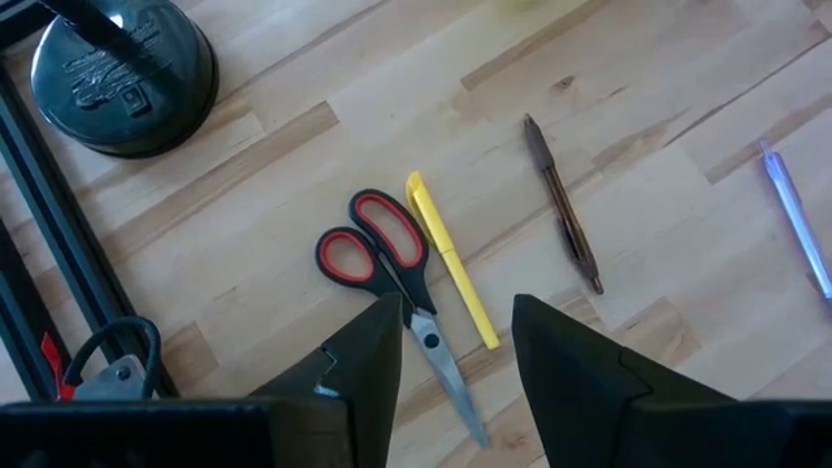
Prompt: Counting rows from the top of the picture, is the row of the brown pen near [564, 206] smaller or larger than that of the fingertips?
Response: smaller

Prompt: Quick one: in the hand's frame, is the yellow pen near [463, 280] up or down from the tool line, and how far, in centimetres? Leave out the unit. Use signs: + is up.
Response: -7.4

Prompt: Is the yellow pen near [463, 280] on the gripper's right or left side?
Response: right

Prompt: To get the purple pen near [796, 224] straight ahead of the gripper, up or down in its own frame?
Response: down

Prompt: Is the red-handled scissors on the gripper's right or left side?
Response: left

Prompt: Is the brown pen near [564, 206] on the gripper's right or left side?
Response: right

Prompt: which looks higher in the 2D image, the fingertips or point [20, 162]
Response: point [20, 162]

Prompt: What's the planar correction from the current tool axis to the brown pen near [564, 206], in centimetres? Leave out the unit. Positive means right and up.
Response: (9.5, -2.7)

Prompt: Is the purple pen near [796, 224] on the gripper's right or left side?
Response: right

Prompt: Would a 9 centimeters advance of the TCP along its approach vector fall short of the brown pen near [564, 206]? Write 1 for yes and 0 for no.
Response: 1

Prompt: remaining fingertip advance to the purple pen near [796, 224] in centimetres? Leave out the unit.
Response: 19.2

